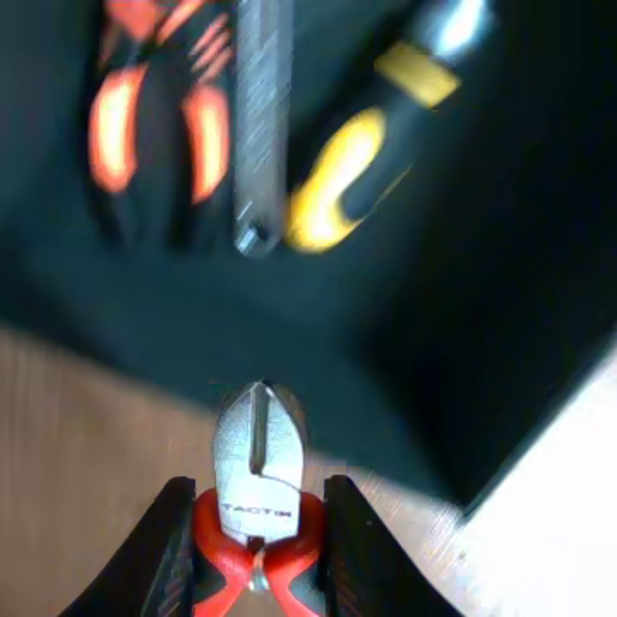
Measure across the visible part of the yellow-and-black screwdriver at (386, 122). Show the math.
Physical size ≈ 2.4 cm
Edge pixels: (350, 101), (415, 139)
Size in the image = √((415 - 350)² + (139 - 101)²) = 75 px
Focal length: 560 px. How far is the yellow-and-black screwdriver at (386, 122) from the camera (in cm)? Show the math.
Distance from the camera = focal length · physical size / size in the image = 560 · 2.4 / 75 = 17.9 cm
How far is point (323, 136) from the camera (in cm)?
18.4
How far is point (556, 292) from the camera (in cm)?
17.3
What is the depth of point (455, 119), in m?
0.190
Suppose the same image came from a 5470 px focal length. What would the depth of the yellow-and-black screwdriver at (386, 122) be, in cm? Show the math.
Distance from the camera = focal length · physical size / size in the image = 5470 · 2.4 / 75 = 175.0 cm
